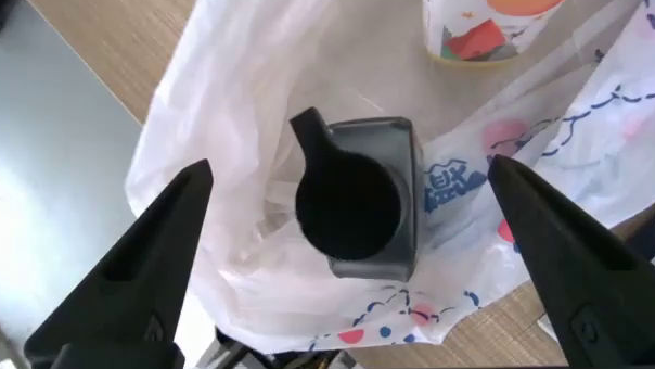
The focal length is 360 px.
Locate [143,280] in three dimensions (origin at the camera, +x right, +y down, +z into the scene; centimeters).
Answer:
(-3.9, 2.1, 7.4)

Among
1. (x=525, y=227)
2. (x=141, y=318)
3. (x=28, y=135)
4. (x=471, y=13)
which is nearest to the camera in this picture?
(x=141, y=318)

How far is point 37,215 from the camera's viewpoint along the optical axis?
1.297m

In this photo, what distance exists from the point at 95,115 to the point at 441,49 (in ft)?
4.536

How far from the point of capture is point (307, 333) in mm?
181

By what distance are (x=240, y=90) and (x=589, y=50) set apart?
187mm

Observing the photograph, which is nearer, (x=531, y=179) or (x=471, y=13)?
(x=531, y=179)

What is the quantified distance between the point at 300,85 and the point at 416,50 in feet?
0.248

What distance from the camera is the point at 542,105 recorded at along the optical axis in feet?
0.647

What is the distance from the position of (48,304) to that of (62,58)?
36.04 inches

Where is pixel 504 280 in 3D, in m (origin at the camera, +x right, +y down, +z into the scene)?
(0.076, 0.041, 0.151)

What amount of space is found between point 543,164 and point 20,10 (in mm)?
1863

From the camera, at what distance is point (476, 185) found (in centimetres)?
20.0

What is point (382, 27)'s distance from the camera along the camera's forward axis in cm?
21.7

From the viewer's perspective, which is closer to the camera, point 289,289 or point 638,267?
point 638,267

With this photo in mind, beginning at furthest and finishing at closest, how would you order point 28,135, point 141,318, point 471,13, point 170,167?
point 28,135 → point 170,167 → point 471,13 → point 141,318

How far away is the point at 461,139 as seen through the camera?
0.212m

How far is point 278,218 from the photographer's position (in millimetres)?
227

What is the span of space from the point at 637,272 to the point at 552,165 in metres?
0.106

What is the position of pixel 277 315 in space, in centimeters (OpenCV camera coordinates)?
(-2.7, 7.1, 19.2)

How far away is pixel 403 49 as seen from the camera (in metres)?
0.222

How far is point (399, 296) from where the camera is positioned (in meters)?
0.187

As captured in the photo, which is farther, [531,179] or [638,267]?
[531,179]
